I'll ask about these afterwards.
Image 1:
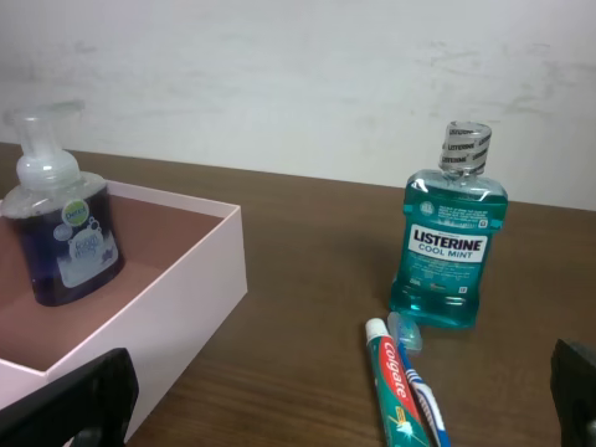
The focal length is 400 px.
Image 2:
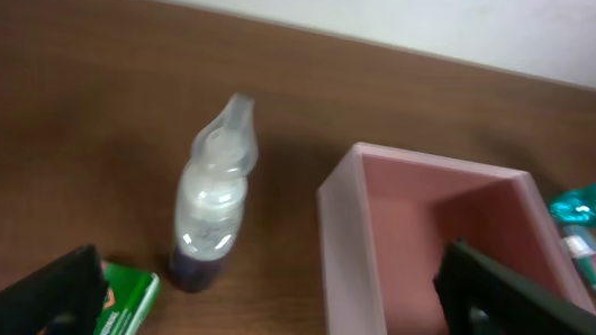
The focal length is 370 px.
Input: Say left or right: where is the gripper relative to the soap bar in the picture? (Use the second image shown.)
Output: right
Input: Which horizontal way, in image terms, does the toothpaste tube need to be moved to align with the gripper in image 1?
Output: left
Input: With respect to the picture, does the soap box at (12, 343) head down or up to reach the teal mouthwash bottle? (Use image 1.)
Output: up
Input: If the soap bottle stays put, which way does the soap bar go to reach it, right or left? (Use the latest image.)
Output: right
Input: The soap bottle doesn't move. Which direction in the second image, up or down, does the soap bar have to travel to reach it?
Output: up
